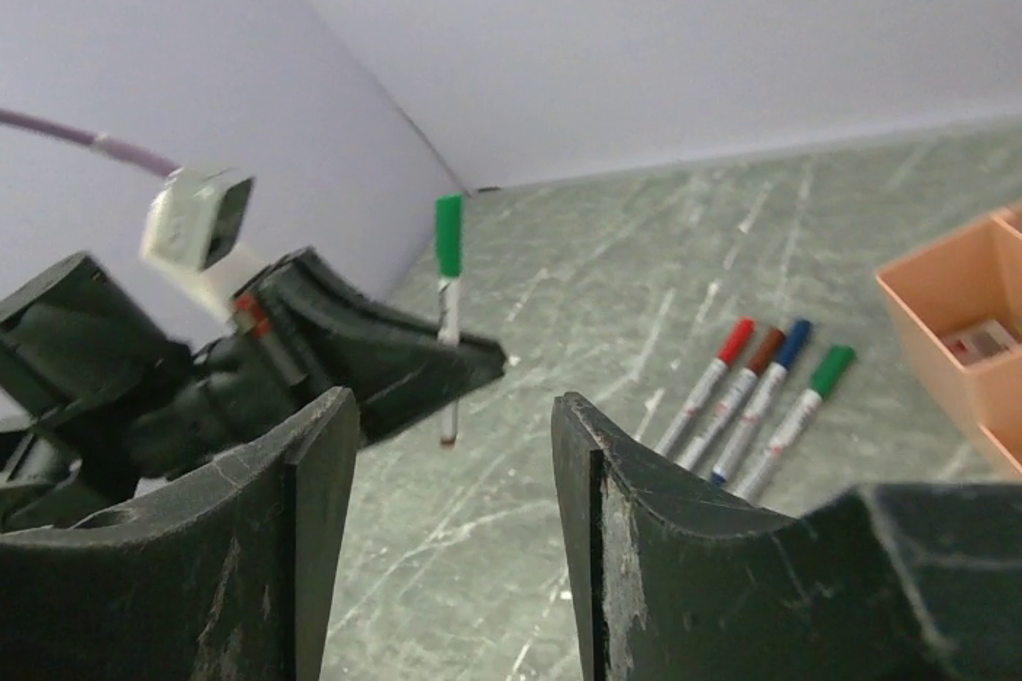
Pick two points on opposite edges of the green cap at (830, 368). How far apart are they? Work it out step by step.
Physical span: about 3.9 cm
Endpoints: (815, 391), (847, 345)
Span in pixels = sqrt((847 - 815)^2 + (391 - 345)^2) = 56 px
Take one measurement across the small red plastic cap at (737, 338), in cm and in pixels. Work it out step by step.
Physical span: about 4.0 cm
Endpoints: (723, 362), (750, 320)
Span in pixels = sqrt((750 - 723)^2 + (362 - 320)^2) = 50 px
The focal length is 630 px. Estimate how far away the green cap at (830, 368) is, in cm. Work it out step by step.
Distance from the camera = focal length * physical span / span in pixels = 630 * 3.9 / 56 = 43.9 cm
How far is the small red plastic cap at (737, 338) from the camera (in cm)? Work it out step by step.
Distance from the camera = focal length * physical span / span in pixels = 630 * 4.0 / 50 = 50.4 cm
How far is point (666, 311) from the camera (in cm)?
56.4
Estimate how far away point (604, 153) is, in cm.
78.3
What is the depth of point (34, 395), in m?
0.292
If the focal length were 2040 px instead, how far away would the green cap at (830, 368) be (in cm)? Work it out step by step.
Distance from the camera = focal length * physical span / span in pixels = 2040 * 3.9 / 56 = 142.1 cm
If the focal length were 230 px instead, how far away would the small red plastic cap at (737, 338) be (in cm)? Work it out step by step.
Distance from the camera = focal length * physical span / span in pixels = 230 * 4.0 / 50 = 18.4 cm
